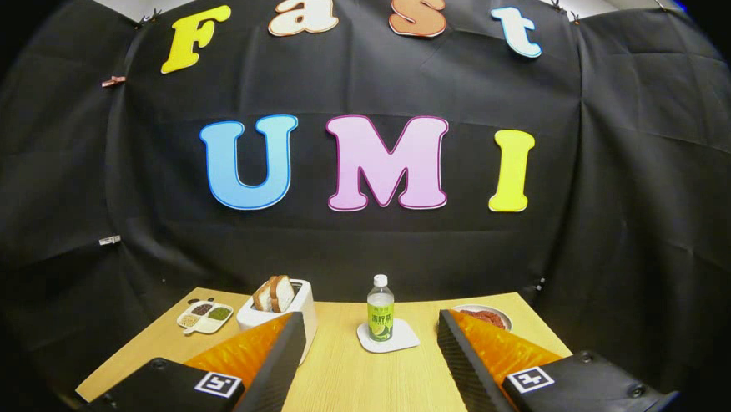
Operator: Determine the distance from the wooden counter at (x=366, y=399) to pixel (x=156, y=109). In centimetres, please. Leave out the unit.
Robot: 119.2
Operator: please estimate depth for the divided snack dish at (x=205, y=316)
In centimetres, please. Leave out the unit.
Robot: 66.8
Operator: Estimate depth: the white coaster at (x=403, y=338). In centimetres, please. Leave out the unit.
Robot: 59.9
